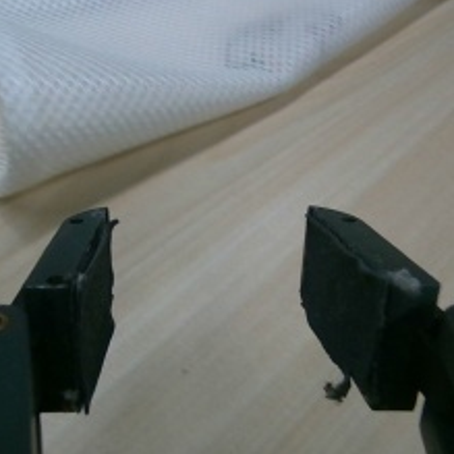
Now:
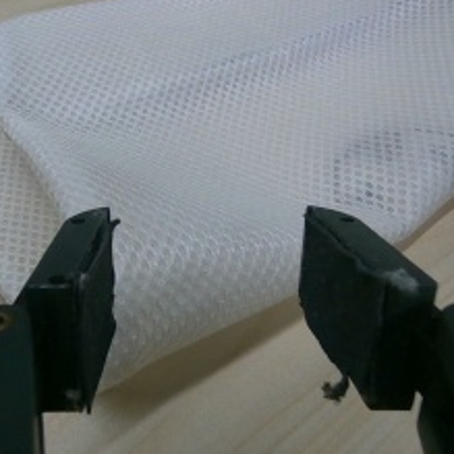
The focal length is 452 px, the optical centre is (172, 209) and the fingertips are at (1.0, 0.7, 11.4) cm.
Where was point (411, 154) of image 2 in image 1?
[289, 29]
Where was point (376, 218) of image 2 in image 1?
[256, 76]
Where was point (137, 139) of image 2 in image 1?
[62, 26]
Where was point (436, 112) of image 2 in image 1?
out of view
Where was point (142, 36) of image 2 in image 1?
out of view
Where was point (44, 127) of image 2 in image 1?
out of view
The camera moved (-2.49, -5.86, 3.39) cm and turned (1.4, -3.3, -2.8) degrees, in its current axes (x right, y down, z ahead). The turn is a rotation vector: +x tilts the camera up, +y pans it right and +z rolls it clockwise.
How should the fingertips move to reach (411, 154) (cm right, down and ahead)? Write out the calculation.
Match in image 1: (289, 29)
Lens distortion: small
With the camera's turn undone = (289, 29) rotated by (-1.4, 3.3, 2.8) degrees = (325, 45)
Disparity in y = 45 - 154 = -109 px
Pixels from centre = 45 - 209 = -164 px
Depth = (focal length * move down - pixels from centre * move ahead) / disparity = (452 * (-5.86) - (-164) * 3.39) / (-109) = (-2648.72 - (-555.96)) / (-109) = -2092.76 / (-109) = 19.2 cm
Right of the camera = (x - centre x) * depth / focal length = (411 - 172) * 19.2 / 452 = 10.2 cm
Down from the camera = (y - centre y) * depth / focal length = (154 - 209) * 19.2 / 452 = -2.3 cm
Offset = (right, down, depth) - fingertips = (10.2, -2.3, 19.2) - (1.0, 0.7, 11.4) = (9.2, -3.0, 7.8) cm
Would the fingertips close on that exact spot? no
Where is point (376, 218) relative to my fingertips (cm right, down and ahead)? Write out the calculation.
Match in image 1: (256, 76)
Lens distortion: small
With the camera's turn undone = (256, 76) rotated by (-1.4, 3.3, 2.8) degrees = (289, 91)
Disparity in y = 91 - 218 = -127 px
Pixels from centre = 91 - 209 = -118 px
Depth = (focal length * move down - pixels from centre * move ahead) / disparity = (452 * (-5.86) - (-118) * 3.39) / (-127) = (-2648.72 - (-400.02)) / (-127) = -2248.7 / (-127) = 17.7 cm
Right of the camera = (x - centre x) * depth / focal length = (376 - 172) * 17.7 / 452 = 8.0 cm
Down from the camera = (y - centre y) * depth / focal length = (218 - 209) * 17.7 / 452 = 0.4 cm
Offset = (right, down, depth) - fingertips = (8.0, 0.4, 17.7) - (1.0, 0.7, 11.4) = (7.0, -0.3, 6.3) cm
Would the fingertips close on that exact spot? no
